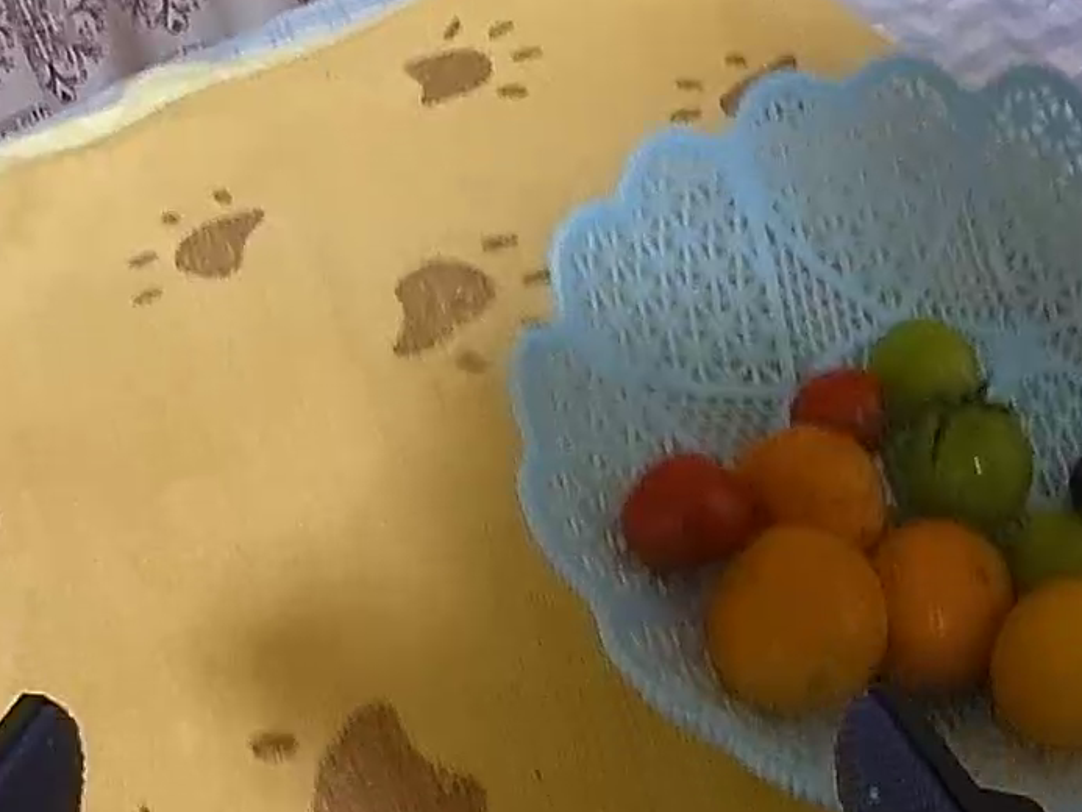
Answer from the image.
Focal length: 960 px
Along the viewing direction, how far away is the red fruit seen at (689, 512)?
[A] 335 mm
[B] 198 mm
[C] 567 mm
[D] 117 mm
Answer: [B]
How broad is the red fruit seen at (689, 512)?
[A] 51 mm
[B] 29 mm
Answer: [B]
